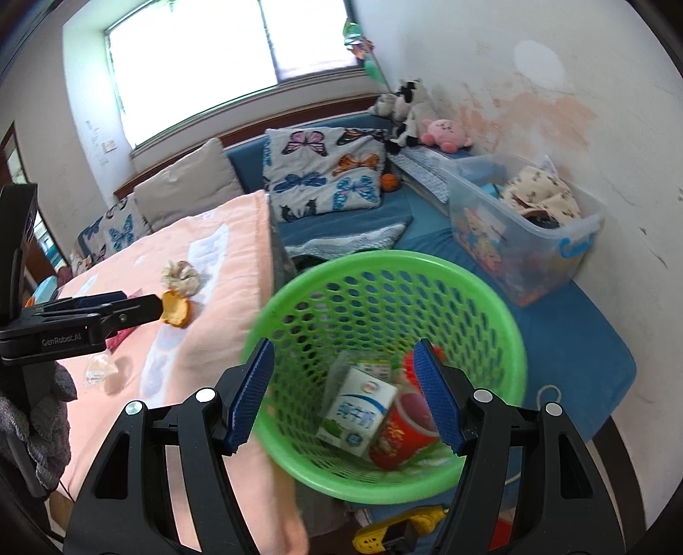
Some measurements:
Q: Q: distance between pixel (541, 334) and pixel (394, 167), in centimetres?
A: roughly 100.3 cm
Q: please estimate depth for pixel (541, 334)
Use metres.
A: About 0.464 m from the camera.
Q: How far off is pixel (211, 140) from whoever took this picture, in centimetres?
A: Somewhere near 105.9 cm.
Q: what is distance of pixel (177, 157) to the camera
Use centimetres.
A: It's roughly 135.1 cm from the lens.
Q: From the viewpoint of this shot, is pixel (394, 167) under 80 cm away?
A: no
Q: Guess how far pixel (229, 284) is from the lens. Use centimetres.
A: I'd say 34.3 cm.
